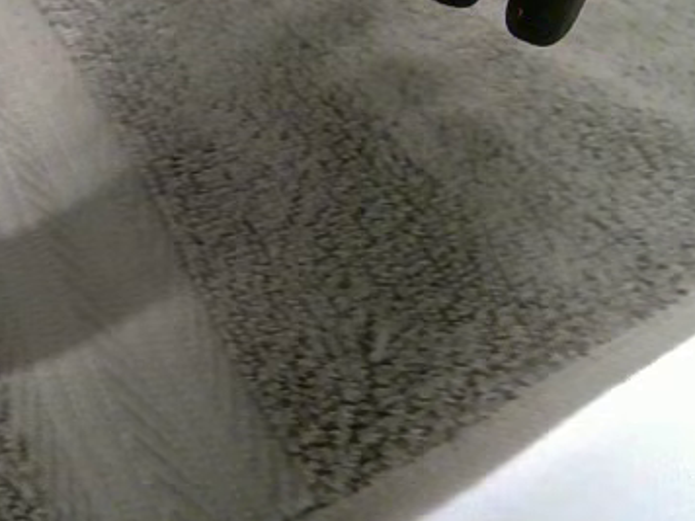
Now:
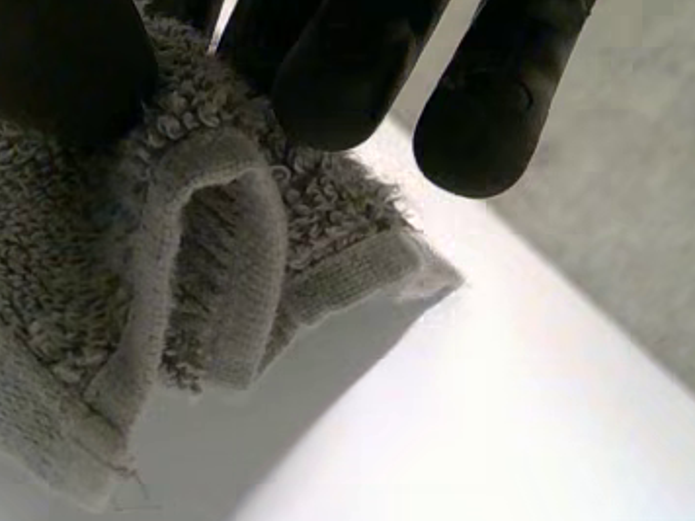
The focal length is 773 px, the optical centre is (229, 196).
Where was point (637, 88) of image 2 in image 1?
out of view
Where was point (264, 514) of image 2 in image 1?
out of view
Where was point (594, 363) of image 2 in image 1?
out of view
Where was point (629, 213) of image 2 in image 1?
out of view
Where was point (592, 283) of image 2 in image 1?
out of view
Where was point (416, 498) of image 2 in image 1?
out of view
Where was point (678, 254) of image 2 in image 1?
out of view
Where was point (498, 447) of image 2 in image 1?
out of view
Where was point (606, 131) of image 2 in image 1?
out of view
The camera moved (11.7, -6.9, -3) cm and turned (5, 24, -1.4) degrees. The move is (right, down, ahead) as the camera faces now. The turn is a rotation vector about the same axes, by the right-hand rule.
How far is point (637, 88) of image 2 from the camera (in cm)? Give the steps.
In image 1: out of view, so can't triangulate
Estimated depth: about 65.0 cm
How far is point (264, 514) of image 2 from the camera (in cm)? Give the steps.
In image 1: out of view, so can't triangulate
Estimated depth: about 31.0 cm
